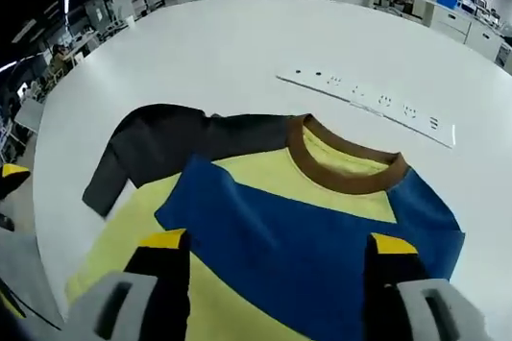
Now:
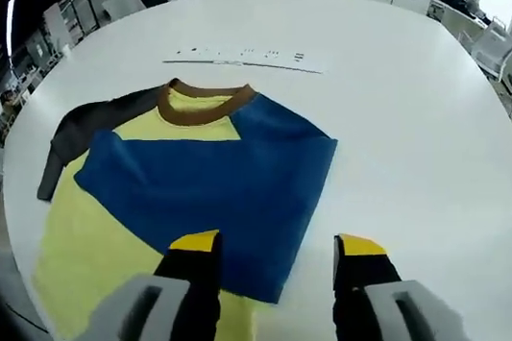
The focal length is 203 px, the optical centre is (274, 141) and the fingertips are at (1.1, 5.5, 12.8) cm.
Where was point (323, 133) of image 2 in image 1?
[458, 226]
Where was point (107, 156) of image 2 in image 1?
[212, 199]
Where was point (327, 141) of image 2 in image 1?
[459, 235]
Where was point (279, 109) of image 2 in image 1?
[430, 193]
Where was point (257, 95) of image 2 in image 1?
[410, 170]
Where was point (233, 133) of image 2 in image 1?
[390, 215]
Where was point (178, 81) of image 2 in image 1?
[313, 119]
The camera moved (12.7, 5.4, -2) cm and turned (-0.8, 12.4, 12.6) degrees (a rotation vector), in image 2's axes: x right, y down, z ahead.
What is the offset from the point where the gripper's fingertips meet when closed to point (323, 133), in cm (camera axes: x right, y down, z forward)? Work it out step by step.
Match in image 1: (458, 226)
Lens distortion: too large to triangulate
Estimated depth ~ 19.4 cm
Right of the camera = (x - centre x) * depth / focal length = (323 - 274) * 19.4 / 203 = 4.7 cm
Down from the camera = (y - centre y) * depth / focal length = (133 - 141) * 19.4 / 203 = -0.8 cm
Offset = (right, down, depth) - fingertips = (4.7, -0.8, 19.4) - (1.1, 5.5, 12.8) = (3.6, -6.3, 6.6) cm
If I closed now, would that point be between the fingertips? no
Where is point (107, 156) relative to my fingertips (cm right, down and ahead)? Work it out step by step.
Match in image 1: (212, 199)
Lens distortion: too large to triangulate
Estimated depth ~ 19.0 cm
Right of the camera ~ -21.0 cm
Down from the camera ~ 1.9 cm
Offset = (right, down, depth) - fingertips = (-21.0, 1.9, 19.0) - (1.1, 5.5, 12.8) = (-22.1, -3.6, 6.2) cm
If I closed now, would that point be between the fingertips? no
